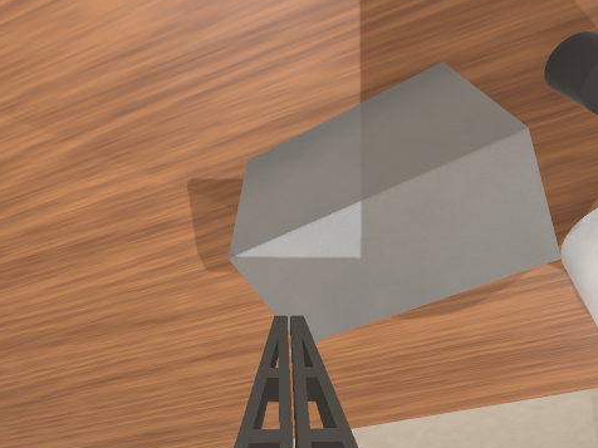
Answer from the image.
Input: If I drew a straight line from the block seen at (392, 206) to the point at (387, 266), how long would it be?
Output: 1.0 in
Input: What's the camera depth reading for the point at (400, 370)?
Output: 12.6 in
Input: How far from the camera would you say the block seen at (392, 206) is?
Output: 5.3 in
Input: How far back from the lens is the point at (8, 30)?
Output: 6.7 in
Input: what is distance between the point at (592, 280) and the point at (521, 259)
Output: 4.0 in
